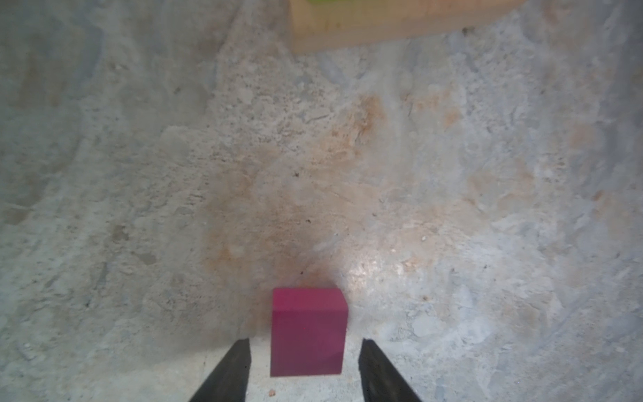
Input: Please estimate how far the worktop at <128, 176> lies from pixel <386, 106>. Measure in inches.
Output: 3.9 inches
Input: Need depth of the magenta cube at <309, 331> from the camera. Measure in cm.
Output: 8.6 centimeters
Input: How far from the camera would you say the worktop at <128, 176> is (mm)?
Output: 81 millimeters
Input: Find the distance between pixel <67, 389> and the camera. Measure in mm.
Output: 89 millimeters
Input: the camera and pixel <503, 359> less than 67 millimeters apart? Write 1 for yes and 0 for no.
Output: 0
